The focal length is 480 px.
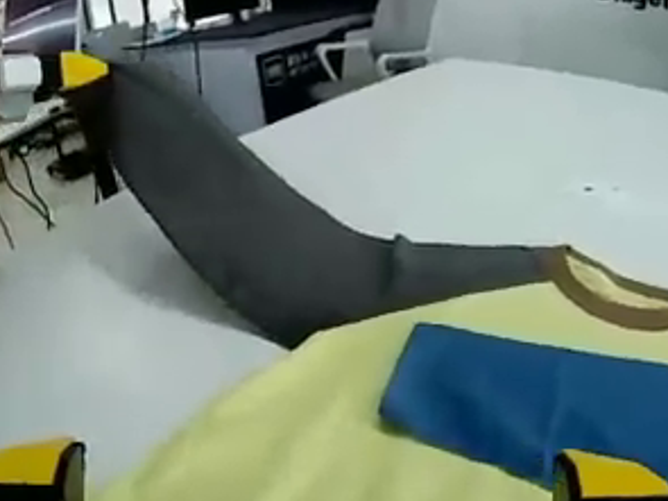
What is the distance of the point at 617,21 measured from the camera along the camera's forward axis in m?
2.00

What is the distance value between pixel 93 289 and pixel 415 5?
2068mm

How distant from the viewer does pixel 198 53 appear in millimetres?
2244

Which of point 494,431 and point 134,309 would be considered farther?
point 134,309

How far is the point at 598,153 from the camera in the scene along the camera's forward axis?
0.53m

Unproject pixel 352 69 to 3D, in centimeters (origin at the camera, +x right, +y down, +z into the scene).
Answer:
(9.9, -91.2, 229.5)

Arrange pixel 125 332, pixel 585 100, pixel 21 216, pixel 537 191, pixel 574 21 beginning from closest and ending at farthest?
pixel 125 332
pixel 537 191
pixel 585 100
pixel 574 21
pixel 21 216

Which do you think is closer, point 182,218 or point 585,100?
point 182,218

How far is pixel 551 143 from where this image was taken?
568 millimetres

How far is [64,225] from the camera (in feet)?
1.66

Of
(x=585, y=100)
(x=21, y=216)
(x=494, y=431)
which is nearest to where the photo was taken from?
(x=494, y=431)

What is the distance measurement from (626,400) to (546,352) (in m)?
0.06

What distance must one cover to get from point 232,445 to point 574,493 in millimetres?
197

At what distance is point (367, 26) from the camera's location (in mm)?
2456

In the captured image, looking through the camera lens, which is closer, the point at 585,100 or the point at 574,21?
the point at 585,100

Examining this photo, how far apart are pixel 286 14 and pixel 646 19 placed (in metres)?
2.17

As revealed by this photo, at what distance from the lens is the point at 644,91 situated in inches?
30.80

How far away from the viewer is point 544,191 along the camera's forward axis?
45.7 centimetres

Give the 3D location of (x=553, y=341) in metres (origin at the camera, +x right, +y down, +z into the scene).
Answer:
(0.140, 0.058, 0.279)

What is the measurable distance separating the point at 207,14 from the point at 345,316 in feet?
9.33

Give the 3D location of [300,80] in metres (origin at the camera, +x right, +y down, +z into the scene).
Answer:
(-0.164, -0.849, 2.286)

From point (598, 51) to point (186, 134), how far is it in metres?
2.58

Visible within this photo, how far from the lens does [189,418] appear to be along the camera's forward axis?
0.856ft
